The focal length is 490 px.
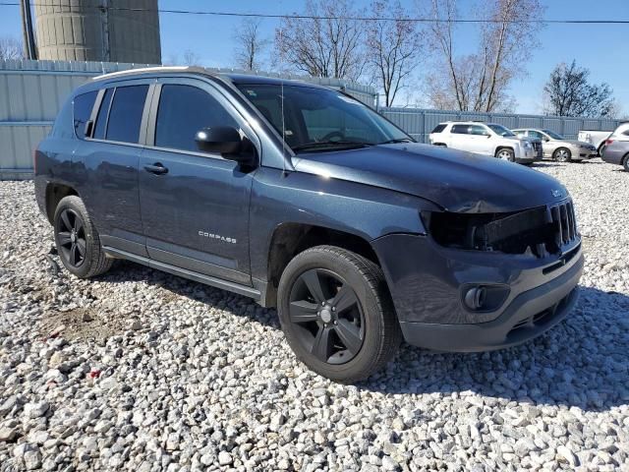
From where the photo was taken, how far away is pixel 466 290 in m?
2.50

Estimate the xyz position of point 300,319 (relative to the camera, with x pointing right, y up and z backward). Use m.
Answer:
(-0.09, -0.51, -3.04)

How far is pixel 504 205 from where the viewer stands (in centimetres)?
262

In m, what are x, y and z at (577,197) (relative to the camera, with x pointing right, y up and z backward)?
(5.59, 0.83, -10.51)

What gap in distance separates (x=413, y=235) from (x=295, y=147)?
41.8 inches

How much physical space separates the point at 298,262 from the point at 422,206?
84cm

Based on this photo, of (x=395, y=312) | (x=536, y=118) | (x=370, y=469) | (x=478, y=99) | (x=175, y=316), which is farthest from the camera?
(x=478, y=99)

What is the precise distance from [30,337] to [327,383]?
224 centimetres

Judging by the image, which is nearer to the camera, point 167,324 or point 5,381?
point 5,381

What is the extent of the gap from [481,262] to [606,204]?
854cm

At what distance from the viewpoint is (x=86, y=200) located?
14.4ft

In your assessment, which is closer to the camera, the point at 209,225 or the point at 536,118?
the point at 209,225

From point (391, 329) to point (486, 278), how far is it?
23.0 inches

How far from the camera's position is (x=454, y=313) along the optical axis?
254 centimetres

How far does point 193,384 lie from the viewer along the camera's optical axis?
2996 millimetres

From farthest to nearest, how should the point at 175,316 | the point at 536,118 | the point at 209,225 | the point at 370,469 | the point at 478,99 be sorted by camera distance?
the point at 478,99, the point at 536,118, the point at 175,316, the point at 209,225, the point at 370,469

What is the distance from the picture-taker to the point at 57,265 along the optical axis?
5188 millimetres

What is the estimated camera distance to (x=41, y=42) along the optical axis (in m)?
21.5

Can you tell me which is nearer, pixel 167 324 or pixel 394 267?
pixel 394 267

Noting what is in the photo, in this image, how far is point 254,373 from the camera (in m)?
3.14

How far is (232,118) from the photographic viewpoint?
10.9 feet

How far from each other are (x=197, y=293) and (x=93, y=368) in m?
1.37

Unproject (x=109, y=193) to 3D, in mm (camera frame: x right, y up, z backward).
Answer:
(-1708, 356, -4117)
